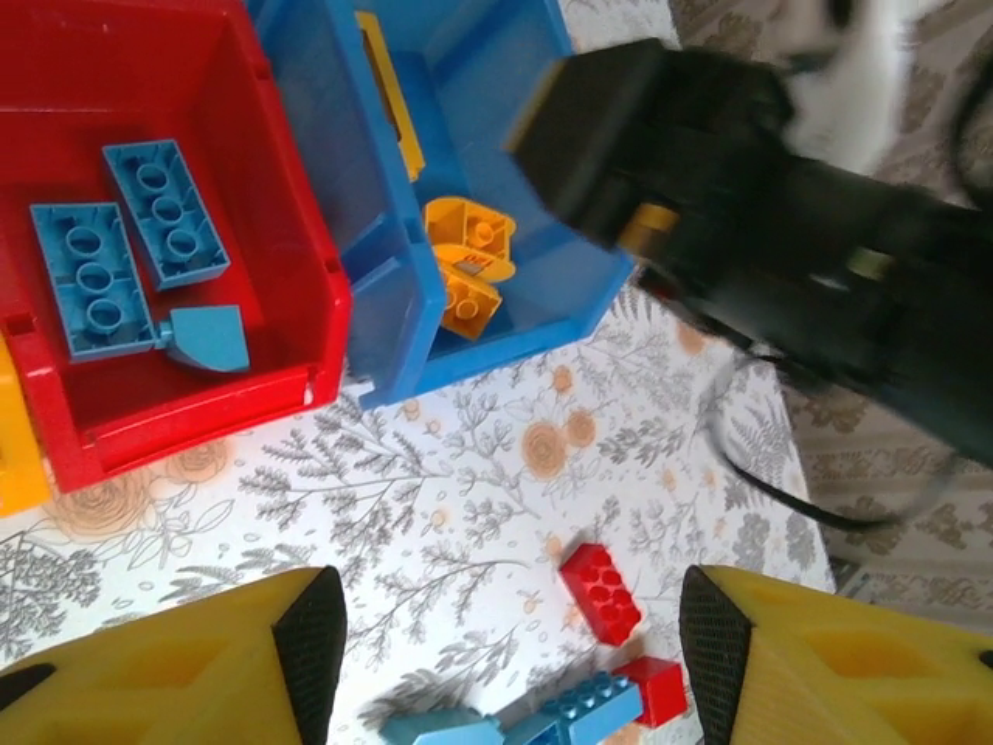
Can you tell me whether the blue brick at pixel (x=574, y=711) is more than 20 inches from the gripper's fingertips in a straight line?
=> no
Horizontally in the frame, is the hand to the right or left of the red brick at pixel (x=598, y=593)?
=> left
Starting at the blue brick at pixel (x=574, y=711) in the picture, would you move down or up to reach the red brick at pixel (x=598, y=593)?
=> up
